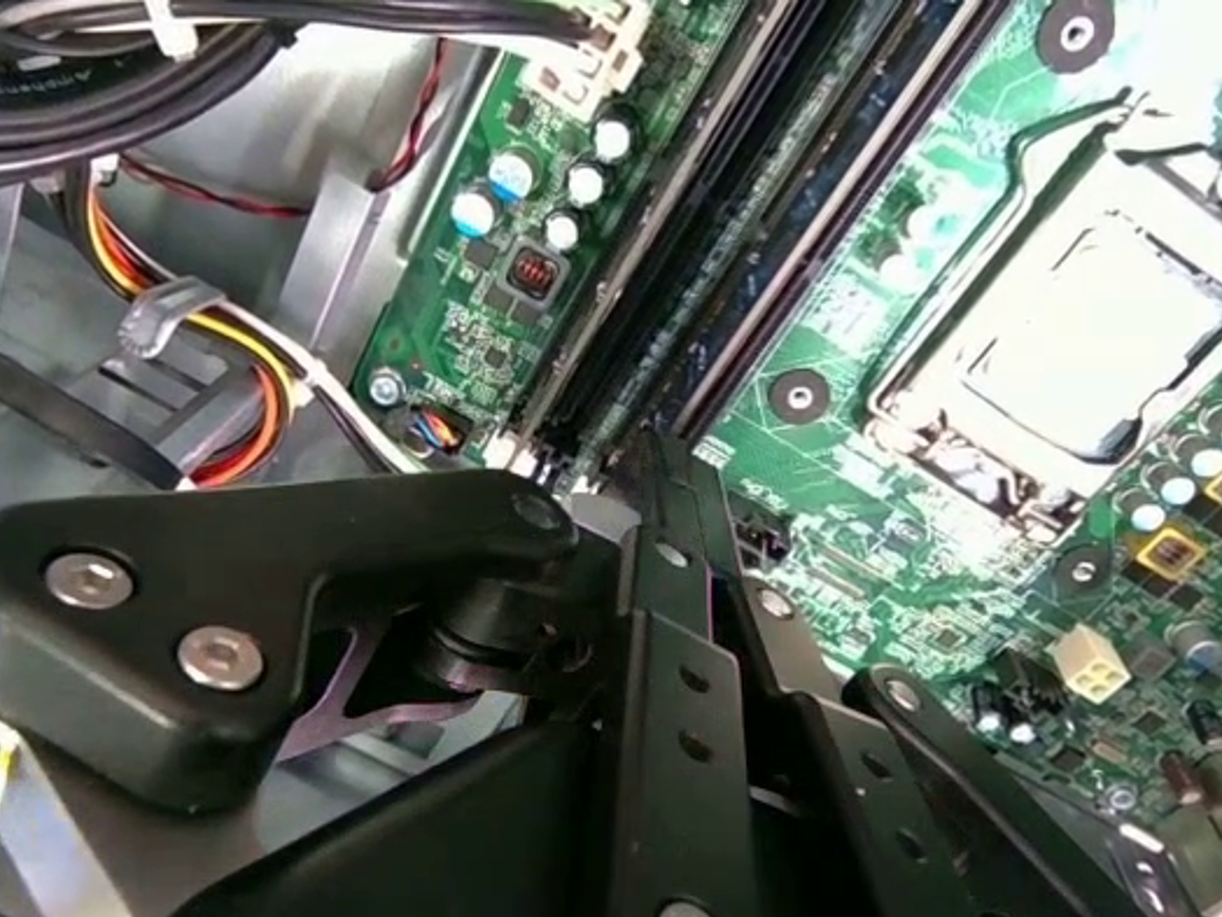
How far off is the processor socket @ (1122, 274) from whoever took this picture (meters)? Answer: 0.163
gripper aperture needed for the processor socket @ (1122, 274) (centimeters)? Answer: 5.2
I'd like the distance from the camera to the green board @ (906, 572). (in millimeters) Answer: 206
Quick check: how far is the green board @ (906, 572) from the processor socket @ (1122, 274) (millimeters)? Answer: 73
